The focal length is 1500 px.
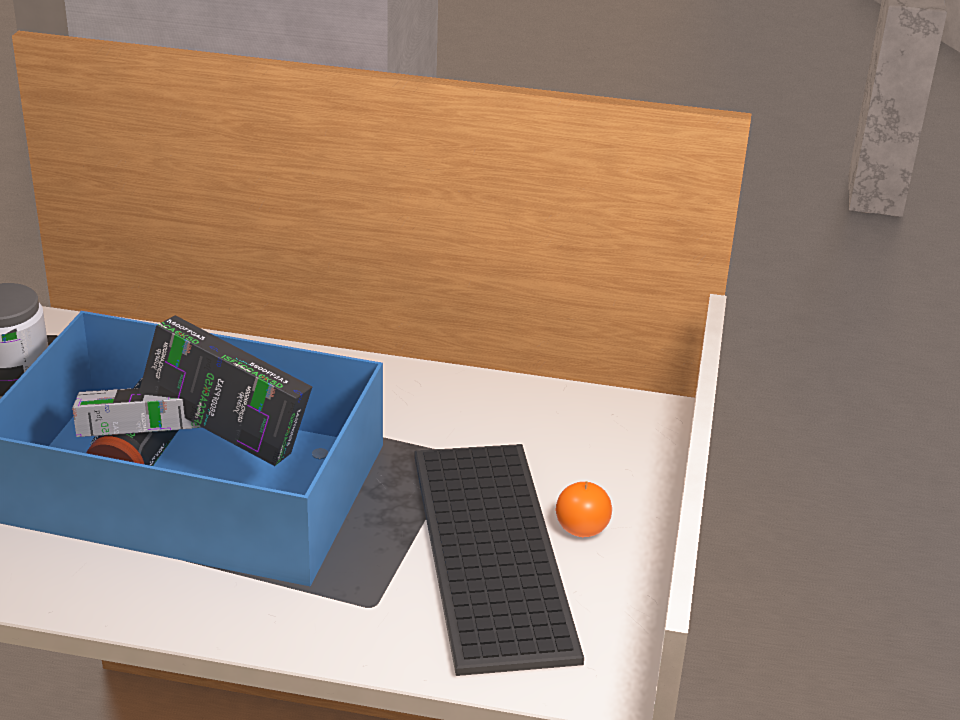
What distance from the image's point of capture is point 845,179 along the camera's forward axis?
4.39 metres

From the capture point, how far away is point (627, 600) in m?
1.59

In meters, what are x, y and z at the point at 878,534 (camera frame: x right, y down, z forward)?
(0.811, 0.355, 3.042)

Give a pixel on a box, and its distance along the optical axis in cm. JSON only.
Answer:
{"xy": [226, 389], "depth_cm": 163.5}

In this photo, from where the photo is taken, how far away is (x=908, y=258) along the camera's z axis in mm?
4005

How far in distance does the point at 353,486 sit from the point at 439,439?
0.521ft

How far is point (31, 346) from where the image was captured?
1767 millimetres

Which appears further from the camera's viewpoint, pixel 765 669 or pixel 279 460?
pixel 765 669

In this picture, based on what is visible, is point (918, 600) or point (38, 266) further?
point (38, 266)

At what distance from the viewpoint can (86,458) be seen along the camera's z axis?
1.57 m

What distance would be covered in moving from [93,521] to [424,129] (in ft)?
2.23

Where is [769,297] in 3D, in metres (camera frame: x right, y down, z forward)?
(0.737, -0.159, 3.809)

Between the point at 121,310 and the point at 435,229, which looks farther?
the point at 121,310

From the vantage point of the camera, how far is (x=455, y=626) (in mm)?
1526

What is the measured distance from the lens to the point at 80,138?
2067mm

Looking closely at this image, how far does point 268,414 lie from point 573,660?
42.4cm

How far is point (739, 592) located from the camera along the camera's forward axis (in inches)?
113.44

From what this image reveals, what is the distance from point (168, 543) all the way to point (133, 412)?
6.20 inches
